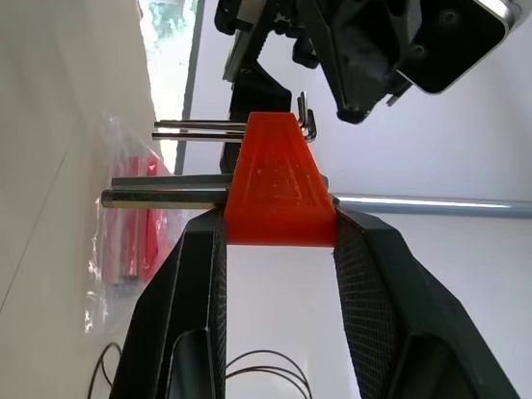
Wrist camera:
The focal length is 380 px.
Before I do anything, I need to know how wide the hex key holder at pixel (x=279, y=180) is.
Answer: Roughly 2.4 centimeters.
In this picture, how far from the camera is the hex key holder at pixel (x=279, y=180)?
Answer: Roughly 10.2 centimeters.
